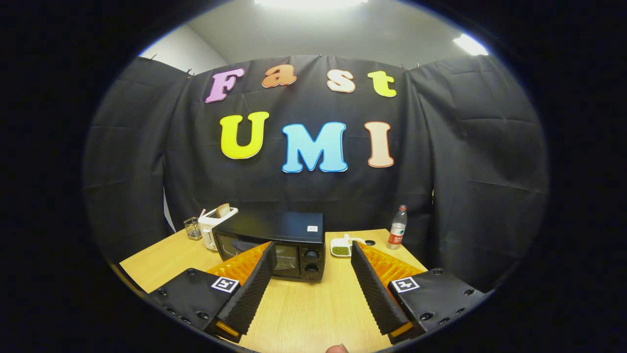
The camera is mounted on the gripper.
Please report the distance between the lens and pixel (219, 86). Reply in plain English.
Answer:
About 812 millimeters from the camera.
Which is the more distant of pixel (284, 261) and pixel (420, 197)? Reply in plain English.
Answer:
Pixel (420, 197), it's more distant.
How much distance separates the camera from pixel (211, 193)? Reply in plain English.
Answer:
I'd say 863 millimeters.
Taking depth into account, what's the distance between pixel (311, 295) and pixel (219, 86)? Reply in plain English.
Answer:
About 1479 millimeters apart.
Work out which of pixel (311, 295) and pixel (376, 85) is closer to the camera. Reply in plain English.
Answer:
The nearer one is pixel (311, 295).
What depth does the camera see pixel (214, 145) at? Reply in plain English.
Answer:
The depth is 846 millimeters.
